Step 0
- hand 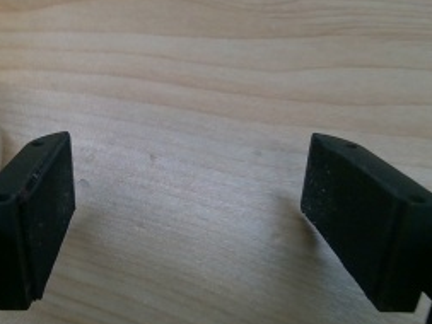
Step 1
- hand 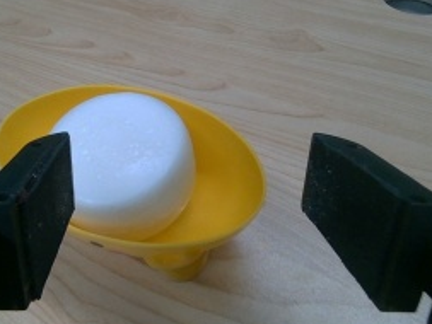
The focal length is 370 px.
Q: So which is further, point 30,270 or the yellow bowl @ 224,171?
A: yellow bowl @ 224,171
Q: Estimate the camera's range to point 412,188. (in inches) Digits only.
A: 3.1
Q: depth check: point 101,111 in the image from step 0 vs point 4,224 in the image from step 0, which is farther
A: point 101,111 in the image from step 0
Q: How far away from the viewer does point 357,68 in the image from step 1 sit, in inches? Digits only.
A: 10.4
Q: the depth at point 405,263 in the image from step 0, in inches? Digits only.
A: 2.8
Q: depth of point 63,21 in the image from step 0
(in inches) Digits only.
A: 5.5
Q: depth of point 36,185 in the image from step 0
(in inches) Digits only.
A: 2.6
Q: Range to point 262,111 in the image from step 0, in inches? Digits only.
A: 5.1
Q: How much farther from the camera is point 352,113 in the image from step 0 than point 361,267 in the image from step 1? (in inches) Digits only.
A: 1.8
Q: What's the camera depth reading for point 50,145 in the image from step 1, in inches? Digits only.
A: 3.4
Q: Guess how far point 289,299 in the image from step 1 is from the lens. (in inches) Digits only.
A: 7.0
